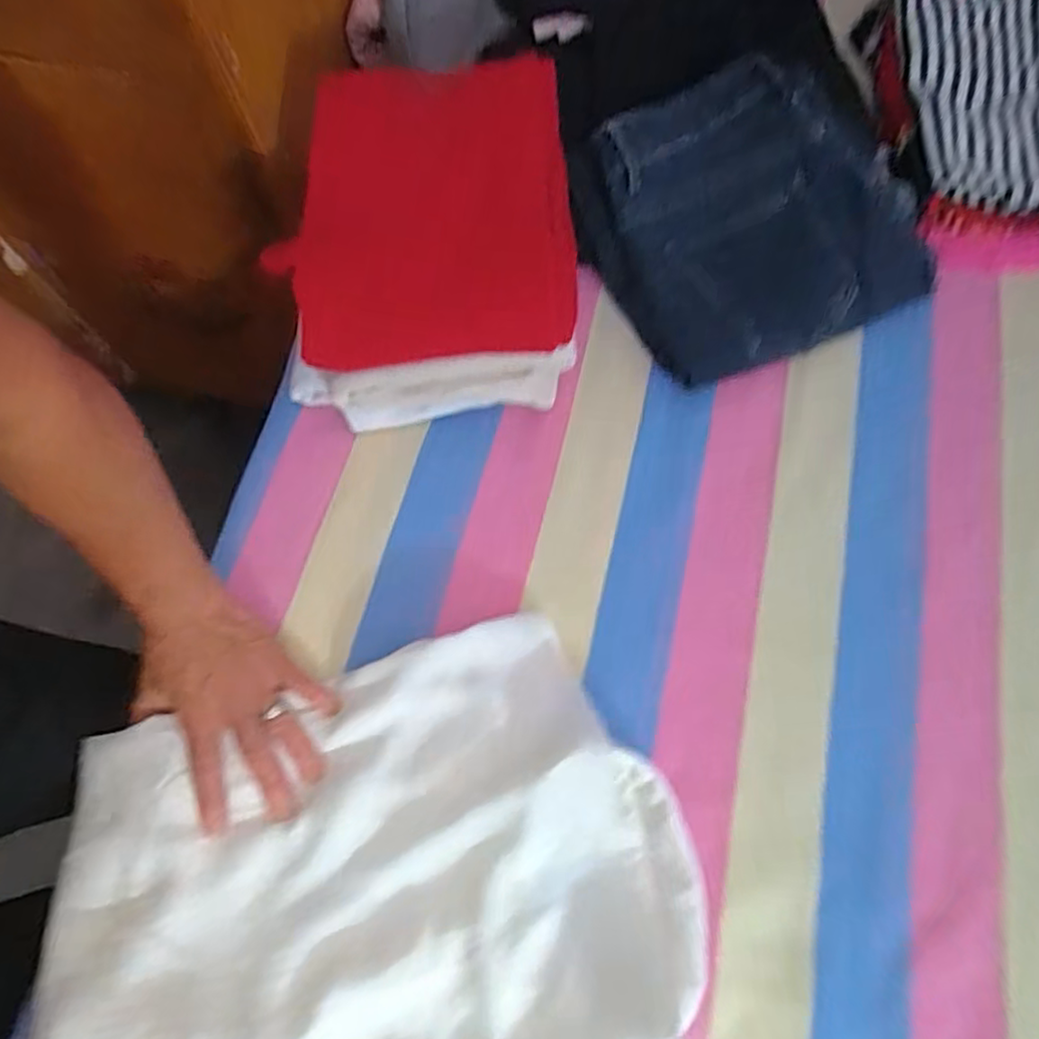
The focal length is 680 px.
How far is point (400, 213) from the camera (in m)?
0.481
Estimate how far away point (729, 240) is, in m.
0.542
